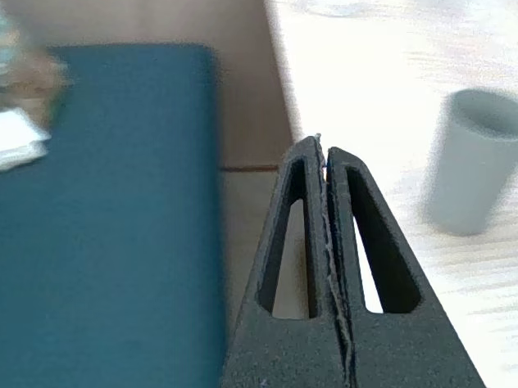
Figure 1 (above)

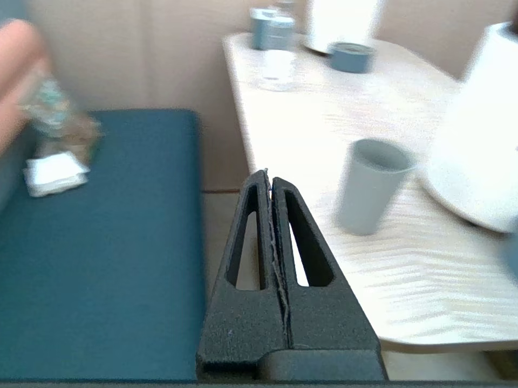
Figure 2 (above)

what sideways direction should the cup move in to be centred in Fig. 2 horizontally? left
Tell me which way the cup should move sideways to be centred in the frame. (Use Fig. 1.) left
